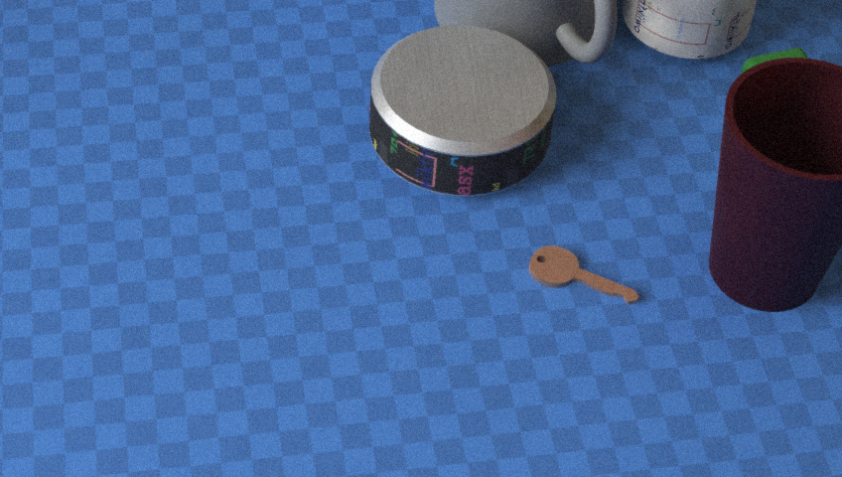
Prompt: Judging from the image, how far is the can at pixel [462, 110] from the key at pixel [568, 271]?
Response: 8.7 cm.

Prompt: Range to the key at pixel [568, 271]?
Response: 74.2 cm.

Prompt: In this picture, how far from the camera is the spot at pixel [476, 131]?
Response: 75.2 cm.

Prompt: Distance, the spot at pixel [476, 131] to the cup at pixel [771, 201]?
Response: 14.1 cm.

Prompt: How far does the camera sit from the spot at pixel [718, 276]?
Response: 74.1 cm.

